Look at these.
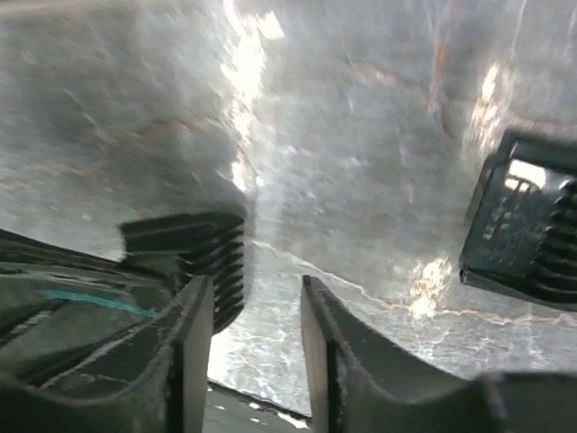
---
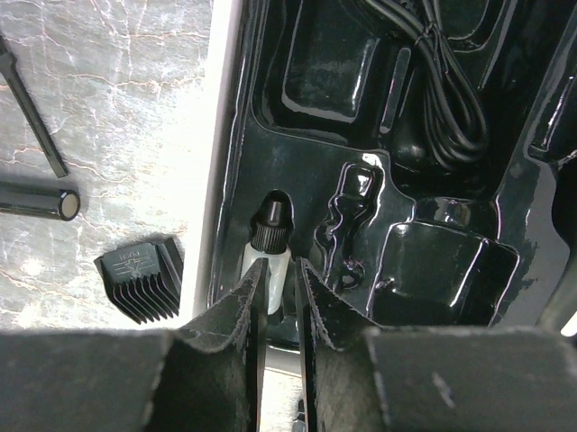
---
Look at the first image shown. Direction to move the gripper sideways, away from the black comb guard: left.
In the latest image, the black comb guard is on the left.
